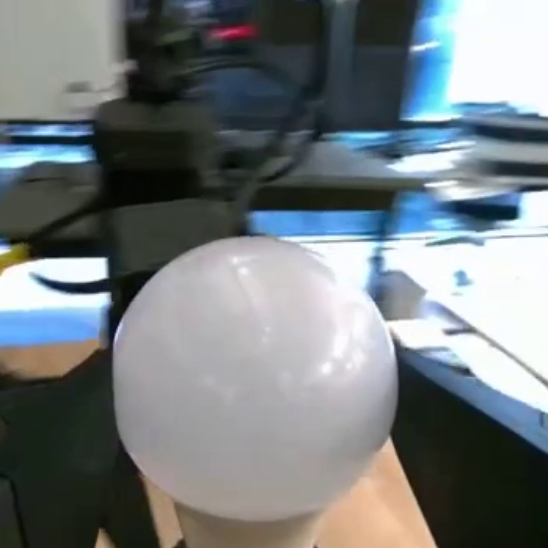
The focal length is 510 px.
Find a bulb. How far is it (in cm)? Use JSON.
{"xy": [256, 383], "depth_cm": 8.8}
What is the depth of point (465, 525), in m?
0.076
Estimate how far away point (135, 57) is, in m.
0.254
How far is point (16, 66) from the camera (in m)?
2.398
